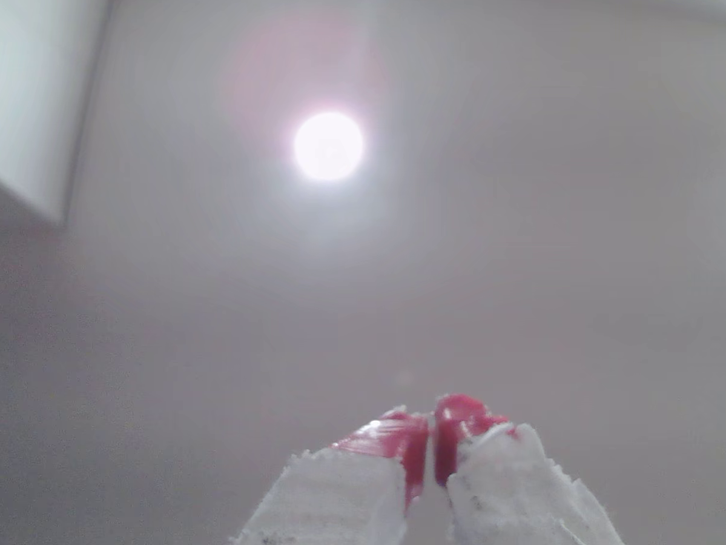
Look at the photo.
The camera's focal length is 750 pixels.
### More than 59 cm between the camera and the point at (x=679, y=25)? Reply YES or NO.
YES

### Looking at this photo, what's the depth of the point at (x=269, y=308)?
The camera is 78.1 cm from the point at (x=269, y=308).

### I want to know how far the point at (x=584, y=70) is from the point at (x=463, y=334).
Around 34.2 cm.

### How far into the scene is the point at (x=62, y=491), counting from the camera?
Roughly 75.0 cm from the viewpoint.

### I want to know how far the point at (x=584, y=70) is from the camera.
81.9 cm, roughly.

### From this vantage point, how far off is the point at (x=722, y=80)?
It's roughly 81.7 cm from the lens.

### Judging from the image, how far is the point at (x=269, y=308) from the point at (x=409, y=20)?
Around 36.9 cm, point to point.

